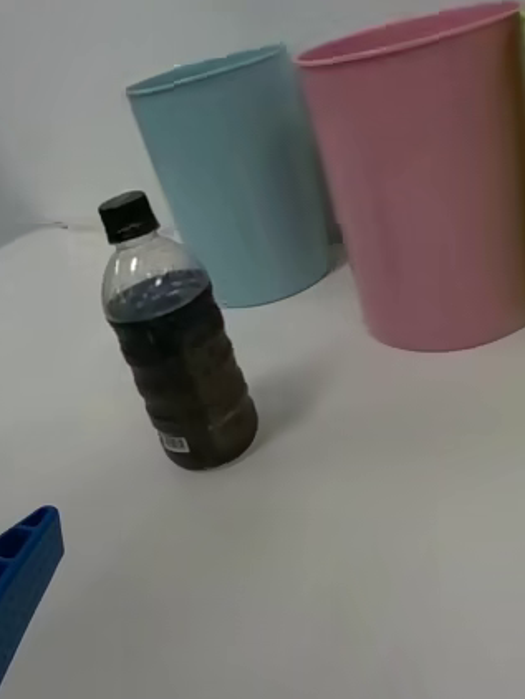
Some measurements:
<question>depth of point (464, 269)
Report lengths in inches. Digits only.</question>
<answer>17.6</answer>
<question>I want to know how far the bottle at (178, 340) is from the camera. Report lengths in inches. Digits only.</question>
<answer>15.6</answer>
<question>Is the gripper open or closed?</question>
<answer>Unclear; only one possible finger is visible.</answer>
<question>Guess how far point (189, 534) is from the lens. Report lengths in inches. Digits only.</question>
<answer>15.5</answer>
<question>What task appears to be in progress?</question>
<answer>The task is not certain, but the gripper may be approaching the bottle to pick it up, possibly to place it in one of the bins.</answer>
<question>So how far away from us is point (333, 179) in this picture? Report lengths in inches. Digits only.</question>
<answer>18.4</answer>
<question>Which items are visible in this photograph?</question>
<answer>The photograph shows a bottle of dark liquid with a black cap, a light blue bin, a pink bin, and part of a blue object at the left edge, all against a white surface.</answer>
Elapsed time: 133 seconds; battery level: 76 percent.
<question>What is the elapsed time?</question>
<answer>The elapsed time is 133 seconds.</answer>
